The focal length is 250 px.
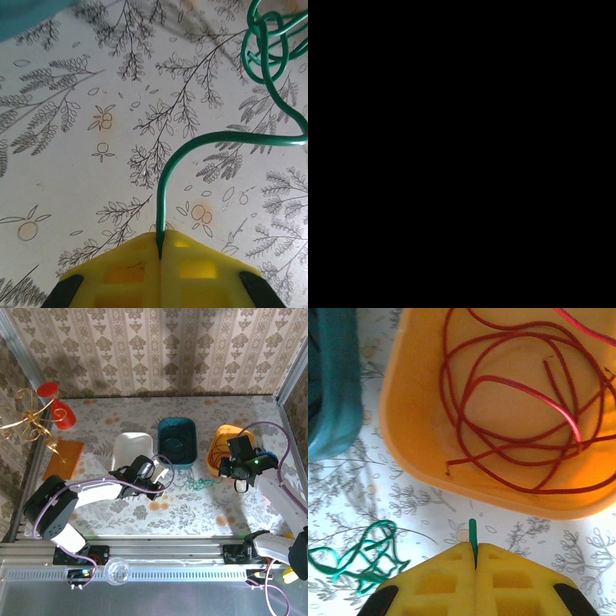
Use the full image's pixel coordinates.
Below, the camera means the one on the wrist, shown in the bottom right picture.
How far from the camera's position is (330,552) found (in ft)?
0.78

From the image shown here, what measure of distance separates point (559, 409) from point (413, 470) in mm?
92

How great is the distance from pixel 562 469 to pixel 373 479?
0.17 metres

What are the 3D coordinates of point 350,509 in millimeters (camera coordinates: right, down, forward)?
(-103, 44, 235)

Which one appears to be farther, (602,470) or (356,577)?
(356,577)

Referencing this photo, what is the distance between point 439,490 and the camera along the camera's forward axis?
0.722 feet

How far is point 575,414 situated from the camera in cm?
19.3

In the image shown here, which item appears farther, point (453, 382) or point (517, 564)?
point (453, 382)

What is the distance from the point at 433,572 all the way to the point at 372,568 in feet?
0.60

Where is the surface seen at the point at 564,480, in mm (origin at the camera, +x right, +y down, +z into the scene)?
(81, 14, 194)

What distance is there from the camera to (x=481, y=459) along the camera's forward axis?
0.21 meters

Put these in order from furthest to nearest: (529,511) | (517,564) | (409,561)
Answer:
(409,561), (529,511), (517,564)

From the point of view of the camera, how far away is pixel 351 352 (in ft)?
0.70

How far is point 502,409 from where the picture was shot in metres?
0.21

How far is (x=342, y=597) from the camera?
233 mm

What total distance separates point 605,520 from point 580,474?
0.05 meters

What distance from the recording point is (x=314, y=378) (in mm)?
243
